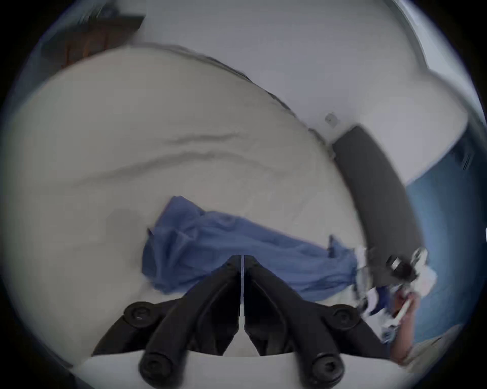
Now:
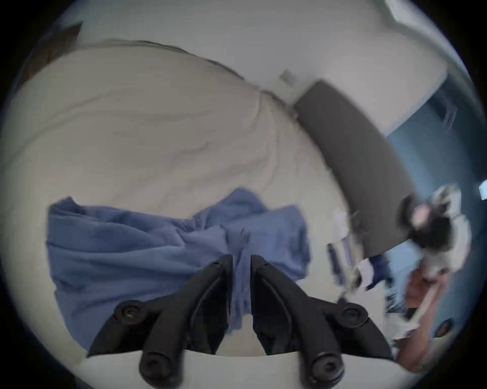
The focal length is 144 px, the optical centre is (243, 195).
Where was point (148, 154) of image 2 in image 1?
[287, 208]
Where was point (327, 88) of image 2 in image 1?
[364, 134]
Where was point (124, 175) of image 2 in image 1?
[282, 223]
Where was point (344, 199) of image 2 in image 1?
[364, 237]
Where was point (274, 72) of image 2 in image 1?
[320, 113]
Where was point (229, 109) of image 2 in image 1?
[304, 163]
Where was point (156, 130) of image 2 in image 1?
[284, 188]
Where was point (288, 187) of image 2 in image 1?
[335, 229]
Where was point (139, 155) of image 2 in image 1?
[284, 209]
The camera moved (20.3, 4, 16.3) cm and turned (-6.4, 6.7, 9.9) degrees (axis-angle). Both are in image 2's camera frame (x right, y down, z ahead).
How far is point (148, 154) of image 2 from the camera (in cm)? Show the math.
In image 1: (287, 208)
Lens distortion: too large to triangulate
Depth by eye: about 17.6 cm
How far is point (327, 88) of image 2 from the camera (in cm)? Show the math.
In image 1: (364, 134)
Lens distortion: too large to triangulate
Depth by eye: about 91.1 cm
